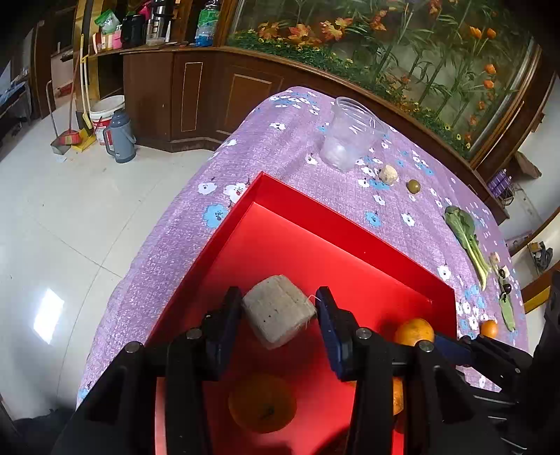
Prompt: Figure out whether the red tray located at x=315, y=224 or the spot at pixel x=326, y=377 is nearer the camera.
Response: Should be the spot at pixel x=326, y=377.

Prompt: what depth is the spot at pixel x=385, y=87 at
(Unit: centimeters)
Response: Depth: 89.1 centimeters.

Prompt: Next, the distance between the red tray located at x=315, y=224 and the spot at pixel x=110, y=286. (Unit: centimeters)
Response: It's about 99.1 centimeters.

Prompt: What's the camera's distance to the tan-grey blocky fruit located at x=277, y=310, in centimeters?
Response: 10.8 centimeters from the camera.

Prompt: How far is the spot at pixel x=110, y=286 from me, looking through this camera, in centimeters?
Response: About 72.7 centimeters from the camera.

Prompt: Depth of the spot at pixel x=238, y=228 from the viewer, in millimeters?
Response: It's 163 millimeters away.

